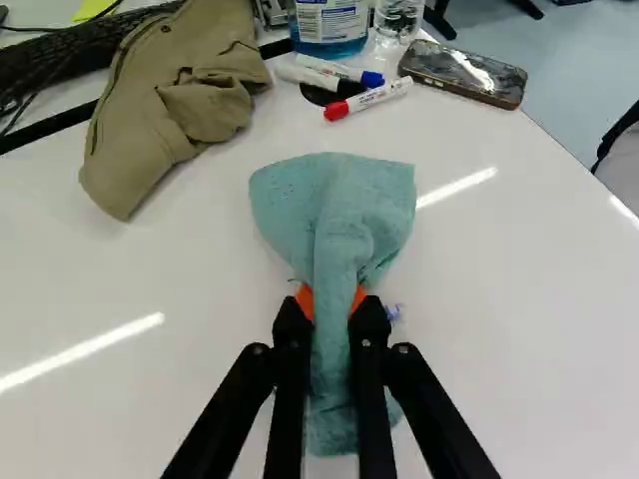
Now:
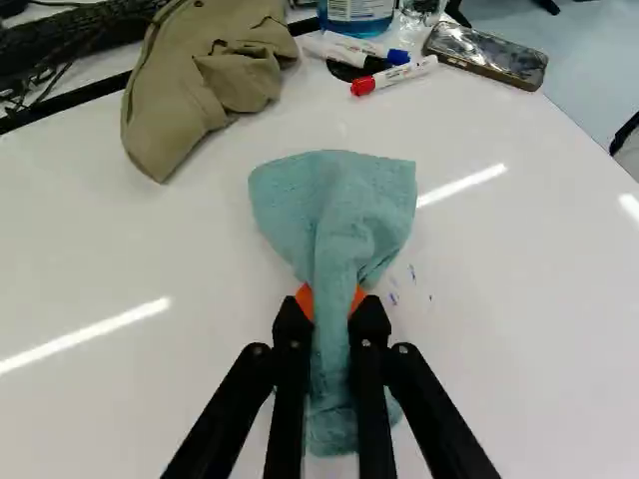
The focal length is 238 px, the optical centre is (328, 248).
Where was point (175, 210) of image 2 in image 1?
[137, 251]
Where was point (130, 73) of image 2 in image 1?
[96, 103]
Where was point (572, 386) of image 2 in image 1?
[560, 435]
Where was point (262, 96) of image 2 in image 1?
[230, 125]
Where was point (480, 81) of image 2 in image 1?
[458, 101]
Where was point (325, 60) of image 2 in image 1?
[299, 83]
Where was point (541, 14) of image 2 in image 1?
[524, 19]
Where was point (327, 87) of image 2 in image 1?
[301, 112]
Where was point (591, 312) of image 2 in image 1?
[579, 351]
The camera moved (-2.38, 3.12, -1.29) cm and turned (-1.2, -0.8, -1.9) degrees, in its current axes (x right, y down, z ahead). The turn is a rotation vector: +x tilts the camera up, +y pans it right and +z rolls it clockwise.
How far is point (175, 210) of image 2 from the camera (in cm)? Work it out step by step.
Same point in image 1: (137, 251)
Lens distortion: small
Corrected for the turn = (137, 251) rotated by (1.2, 0.8, 1.9) degrees = (142, 240)
Shift in x = 142 - 175 = -33 px
Pixels from centre = 142 - 328 = -186 px
Depth = (focal length × move right - pixels from centre × move ahead) / shift = (238 × (-2.38) - (-186) × (-1.29)) / (-33) = (-566.44 - 239.94) / (-33) = -806.38 / (-33) = 24.4 cm
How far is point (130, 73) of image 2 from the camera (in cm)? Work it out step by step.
Same point in image 1: (96, 103)
Lens distortion: too large to triangulate
Estimated depth ≈ 32.3 cm
